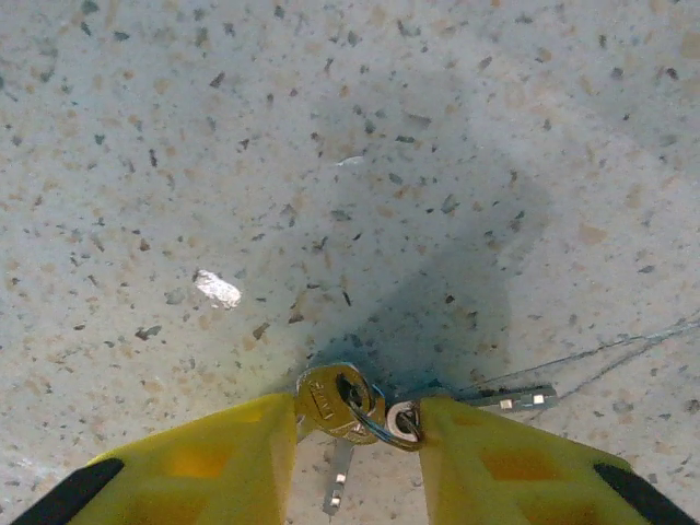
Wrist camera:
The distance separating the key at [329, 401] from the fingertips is 8 mm.
